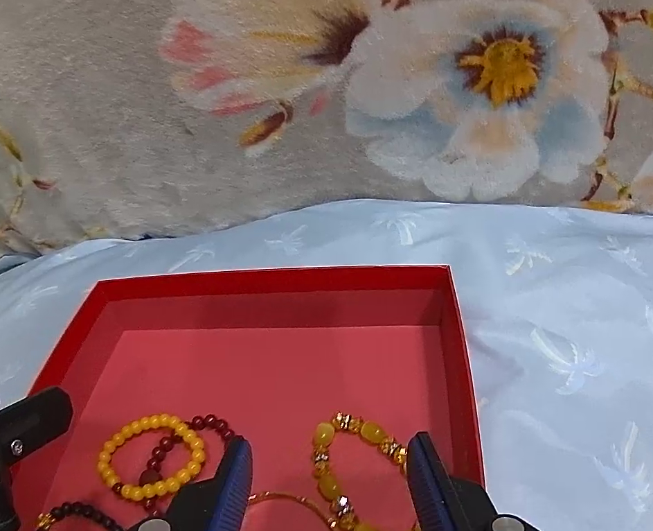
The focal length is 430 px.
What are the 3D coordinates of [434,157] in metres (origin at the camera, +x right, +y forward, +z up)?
(0.092, 0.357, 0.095)

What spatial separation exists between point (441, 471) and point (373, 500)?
0.366ft

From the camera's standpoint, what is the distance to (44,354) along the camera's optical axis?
11.12 inches

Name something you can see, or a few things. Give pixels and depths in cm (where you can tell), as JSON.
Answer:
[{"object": "shallow red tray", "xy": [269, 277], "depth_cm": 26.0}, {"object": "amber bracelet", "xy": [326, 478]}]

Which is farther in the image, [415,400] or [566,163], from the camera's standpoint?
[566,163]

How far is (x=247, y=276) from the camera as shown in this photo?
0.262 metres

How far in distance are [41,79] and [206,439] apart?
0.350 m

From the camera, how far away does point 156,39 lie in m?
0.291

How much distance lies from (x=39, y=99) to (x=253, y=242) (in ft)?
0.856

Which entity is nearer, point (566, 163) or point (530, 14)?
point (530, 14)

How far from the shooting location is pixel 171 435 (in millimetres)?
219

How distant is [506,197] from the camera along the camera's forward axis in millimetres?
374

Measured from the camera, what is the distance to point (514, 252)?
29.0 cm

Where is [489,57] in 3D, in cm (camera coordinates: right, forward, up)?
(11.9, 28.0, 16.1)

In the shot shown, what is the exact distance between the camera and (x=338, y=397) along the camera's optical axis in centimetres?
23.4

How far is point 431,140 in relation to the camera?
34.5 cm

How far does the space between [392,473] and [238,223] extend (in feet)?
0.996

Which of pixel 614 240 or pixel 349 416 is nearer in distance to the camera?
pixel 349 416
